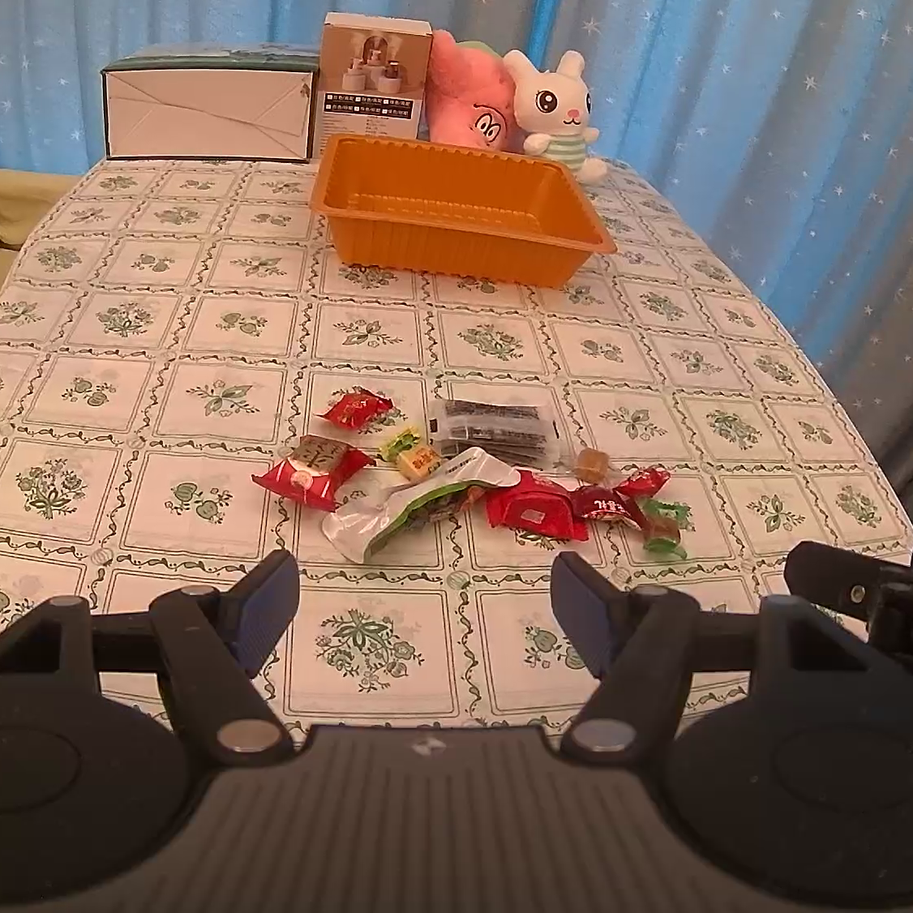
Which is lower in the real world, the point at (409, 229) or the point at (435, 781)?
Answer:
The point at (409, 229).
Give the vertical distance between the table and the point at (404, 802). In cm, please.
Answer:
23.5 cm.
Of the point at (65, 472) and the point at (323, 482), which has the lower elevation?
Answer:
The point at (65, 472).
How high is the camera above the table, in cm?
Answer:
29.7 cm.
